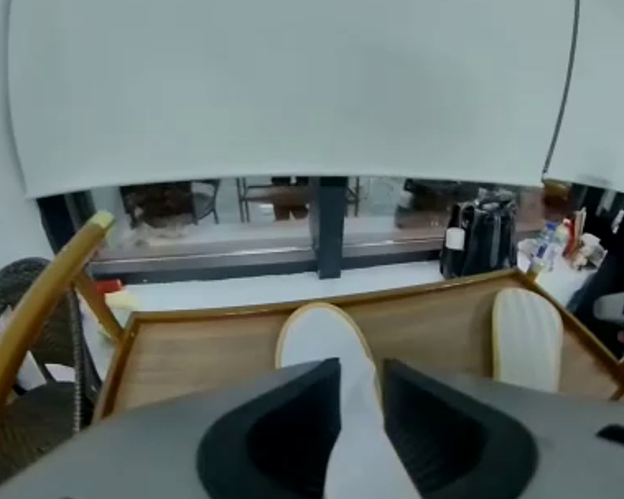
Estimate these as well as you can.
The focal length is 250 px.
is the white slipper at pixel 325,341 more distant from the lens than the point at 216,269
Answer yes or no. No
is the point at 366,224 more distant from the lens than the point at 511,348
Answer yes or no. Yes
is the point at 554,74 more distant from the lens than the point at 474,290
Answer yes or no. Yes
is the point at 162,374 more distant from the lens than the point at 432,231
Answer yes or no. No
